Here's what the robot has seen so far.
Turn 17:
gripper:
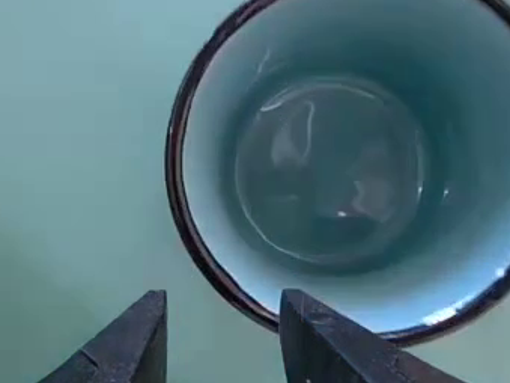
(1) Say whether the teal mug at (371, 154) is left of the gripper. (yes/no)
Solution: No
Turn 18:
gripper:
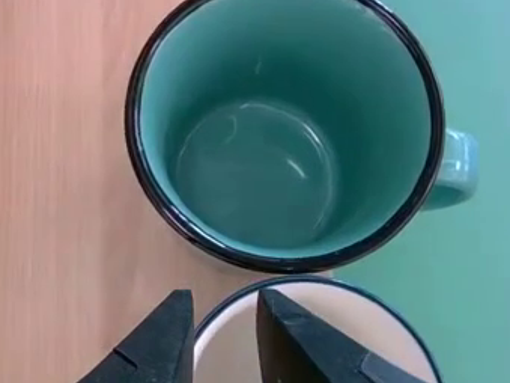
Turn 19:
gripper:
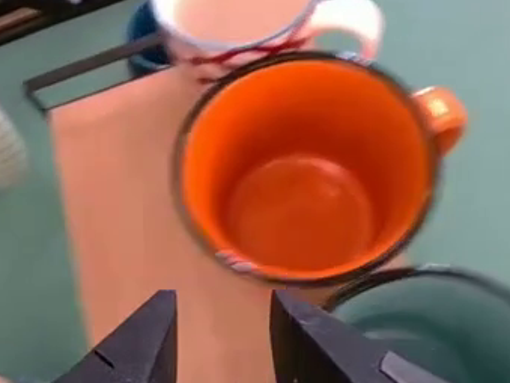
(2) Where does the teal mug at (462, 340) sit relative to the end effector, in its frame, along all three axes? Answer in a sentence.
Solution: Shift 11.9 centimeters right, 7.1 centimeters down and 10.1 centimeters forward.
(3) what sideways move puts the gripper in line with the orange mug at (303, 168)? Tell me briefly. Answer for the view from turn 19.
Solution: Should be 5.8 centimeters right.
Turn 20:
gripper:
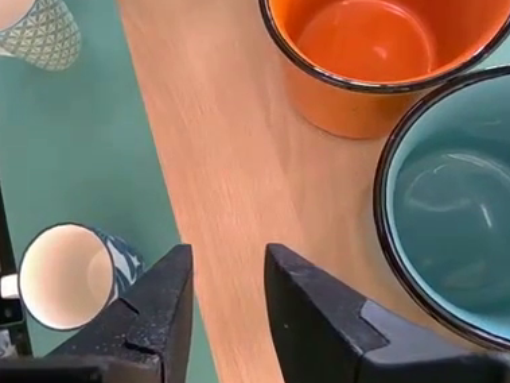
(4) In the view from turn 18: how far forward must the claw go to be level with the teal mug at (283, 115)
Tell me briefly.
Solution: Approximately 16.7 centimeters.
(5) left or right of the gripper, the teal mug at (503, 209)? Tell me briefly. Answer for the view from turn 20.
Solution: Easy: right.
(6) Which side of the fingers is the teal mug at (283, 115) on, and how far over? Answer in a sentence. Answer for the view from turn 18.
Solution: It's 4.0 centimeters right.
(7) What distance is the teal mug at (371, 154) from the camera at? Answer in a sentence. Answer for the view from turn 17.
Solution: That's 21.1 centimeters.
